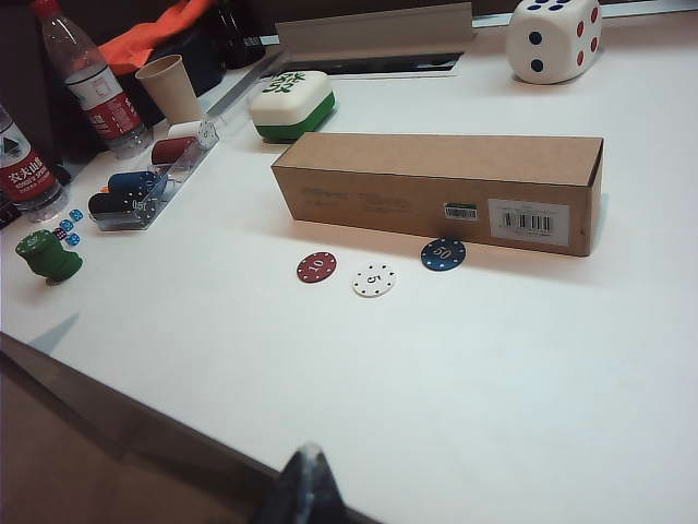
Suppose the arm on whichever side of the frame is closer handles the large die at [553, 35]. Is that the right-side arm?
yes
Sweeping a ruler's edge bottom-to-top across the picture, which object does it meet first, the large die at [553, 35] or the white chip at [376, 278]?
the white chip
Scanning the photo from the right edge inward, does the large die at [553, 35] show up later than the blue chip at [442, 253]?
no
